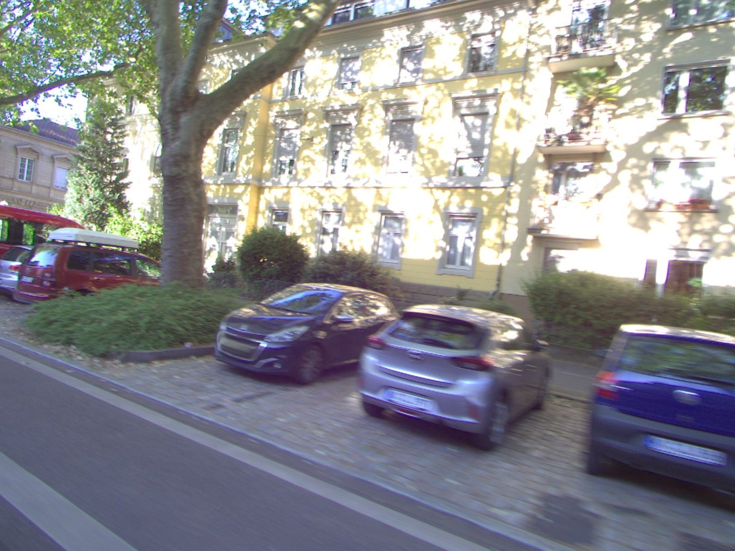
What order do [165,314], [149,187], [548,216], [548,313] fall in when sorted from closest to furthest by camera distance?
[165,314], [548,313], [548,216], [149,187]

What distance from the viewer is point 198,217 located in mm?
9326

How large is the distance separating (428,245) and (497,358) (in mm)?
13342

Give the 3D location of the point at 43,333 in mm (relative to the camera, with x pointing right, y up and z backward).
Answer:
(-5458, -938, -7712)

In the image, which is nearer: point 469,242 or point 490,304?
point 490,304

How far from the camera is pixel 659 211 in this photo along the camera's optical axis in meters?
14.1

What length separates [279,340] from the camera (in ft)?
21.6

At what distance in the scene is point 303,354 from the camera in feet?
22.1

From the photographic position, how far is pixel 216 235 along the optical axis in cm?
2408

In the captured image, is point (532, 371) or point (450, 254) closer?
point (532, 371)

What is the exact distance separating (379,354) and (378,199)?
14809mm

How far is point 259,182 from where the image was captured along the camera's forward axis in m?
23.0

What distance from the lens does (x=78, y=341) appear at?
7.32 meters

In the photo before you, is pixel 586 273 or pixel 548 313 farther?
pixel 586 273

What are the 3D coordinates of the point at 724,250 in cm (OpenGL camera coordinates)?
(1048, 70, -1314)

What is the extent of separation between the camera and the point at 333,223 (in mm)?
24022

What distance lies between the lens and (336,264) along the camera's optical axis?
16.9 metres

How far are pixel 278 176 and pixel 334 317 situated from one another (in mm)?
16703

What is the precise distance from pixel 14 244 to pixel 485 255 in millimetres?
14789

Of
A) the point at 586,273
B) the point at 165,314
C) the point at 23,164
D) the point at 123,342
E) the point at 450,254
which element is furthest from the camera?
the point at 23,164

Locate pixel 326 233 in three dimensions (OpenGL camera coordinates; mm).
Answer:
(-1881, 1846, -21026)

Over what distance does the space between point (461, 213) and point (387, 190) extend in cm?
351

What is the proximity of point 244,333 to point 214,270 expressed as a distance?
571 inches
